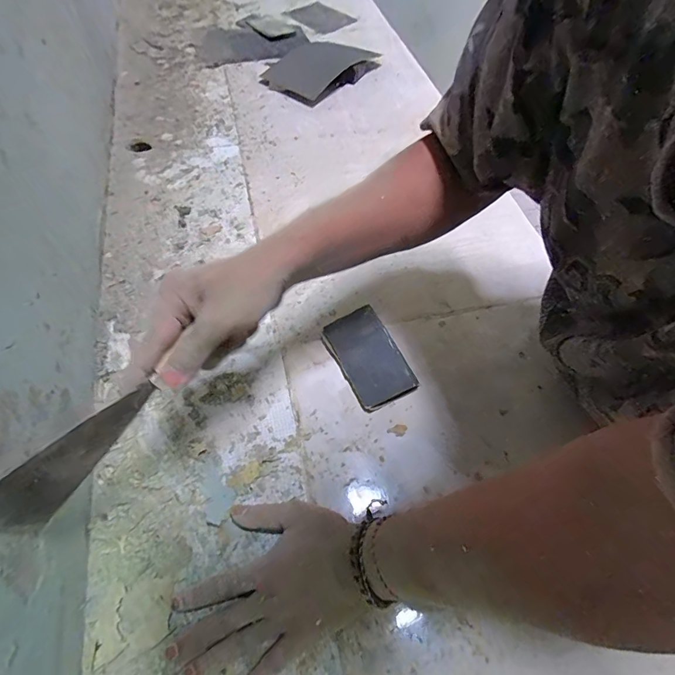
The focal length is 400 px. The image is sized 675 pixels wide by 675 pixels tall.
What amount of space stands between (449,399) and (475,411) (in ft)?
0.098

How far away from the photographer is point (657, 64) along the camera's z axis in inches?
7.42

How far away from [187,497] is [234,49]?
2.973 feet

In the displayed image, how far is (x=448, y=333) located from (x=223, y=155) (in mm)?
466

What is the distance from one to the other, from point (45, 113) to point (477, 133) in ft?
1.472

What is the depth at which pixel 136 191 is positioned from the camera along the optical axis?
1.974 ft

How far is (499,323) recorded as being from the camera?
499 mm

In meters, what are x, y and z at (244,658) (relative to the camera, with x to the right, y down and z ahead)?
(-0.072, 0.250, 0.314)

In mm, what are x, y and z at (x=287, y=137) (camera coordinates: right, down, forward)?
(-86, -346, 697)

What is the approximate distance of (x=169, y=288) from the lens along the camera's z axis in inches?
11.05

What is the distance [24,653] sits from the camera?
254 millimetres

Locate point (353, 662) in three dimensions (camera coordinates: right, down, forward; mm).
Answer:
(13, 258, 320)

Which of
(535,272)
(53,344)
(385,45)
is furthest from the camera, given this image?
(385,45)

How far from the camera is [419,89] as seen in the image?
2.592 feet

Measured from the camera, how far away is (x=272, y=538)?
0.364m

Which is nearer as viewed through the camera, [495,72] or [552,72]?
[552,72]

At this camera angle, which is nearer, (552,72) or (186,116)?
(552,72)

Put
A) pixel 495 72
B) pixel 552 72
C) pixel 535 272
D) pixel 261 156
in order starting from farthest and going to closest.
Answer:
pixel 261 156 > pixel 535 272 > pixel 495 72 > pixel 552 72

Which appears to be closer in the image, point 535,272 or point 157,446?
point 157,446

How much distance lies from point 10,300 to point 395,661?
41.7 centimetres

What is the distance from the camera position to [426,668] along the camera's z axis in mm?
322

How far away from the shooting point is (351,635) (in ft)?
1.082

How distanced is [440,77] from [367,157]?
1.350 metres
